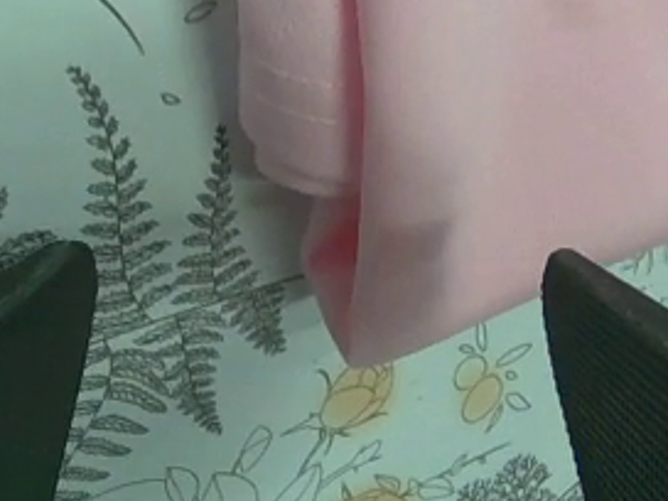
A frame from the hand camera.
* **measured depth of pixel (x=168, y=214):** 6.4 in
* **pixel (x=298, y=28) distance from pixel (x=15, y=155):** 1.8 in
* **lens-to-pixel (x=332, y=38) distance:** 5.6 in
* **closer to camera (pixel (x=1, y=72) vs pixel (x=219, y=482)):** pixel (x=1, y=72)
